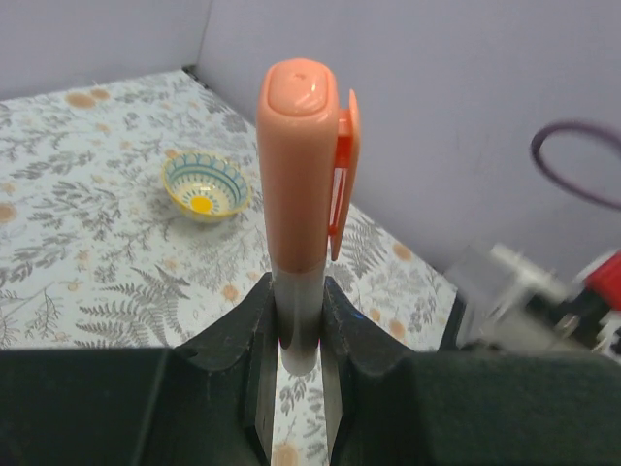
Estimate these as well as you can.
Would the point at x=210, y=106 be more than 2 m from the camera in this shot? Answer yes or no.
no
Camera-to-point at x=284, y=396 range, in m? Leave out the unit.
0.423
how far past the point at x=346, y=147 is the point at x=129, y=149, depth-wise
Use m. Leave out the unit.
0.494
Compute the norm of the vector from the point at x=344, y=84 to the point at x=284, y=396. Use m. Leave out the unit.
0.531
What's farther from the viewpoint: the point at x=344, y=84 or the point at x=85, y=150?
point at x=344, y=84
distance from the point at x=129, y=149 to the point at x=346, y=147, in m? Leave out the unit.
0.574
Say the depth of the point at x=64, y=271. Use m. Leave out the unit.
0.407
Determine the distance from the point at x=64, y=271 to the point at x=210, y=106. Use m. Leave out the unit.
0.452
